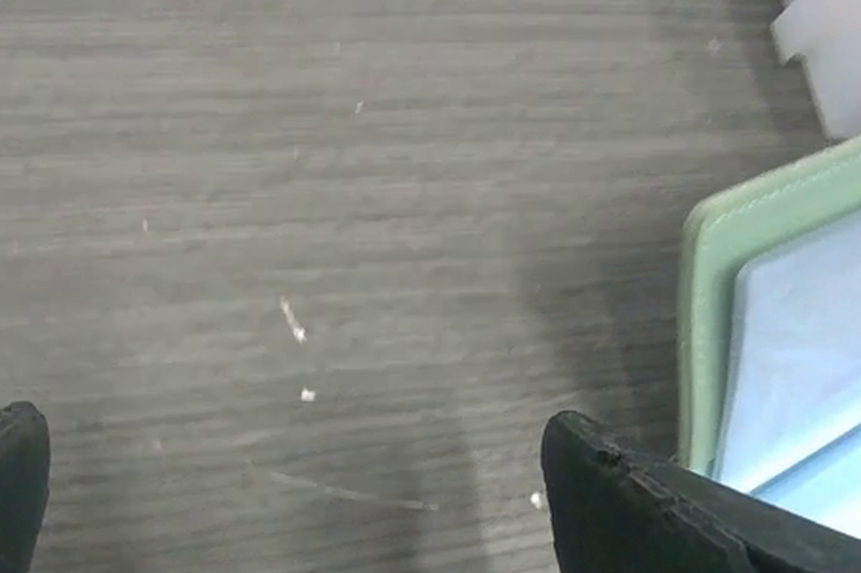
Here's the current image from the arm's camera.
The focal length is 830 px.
<question>left or right for the green cover at <756, 216></question>
<answer>Right</answer>
<question>Depth of the green cover at <756, 216> from the viewer in millimetres?</question>
<answer>150 mm</answer>
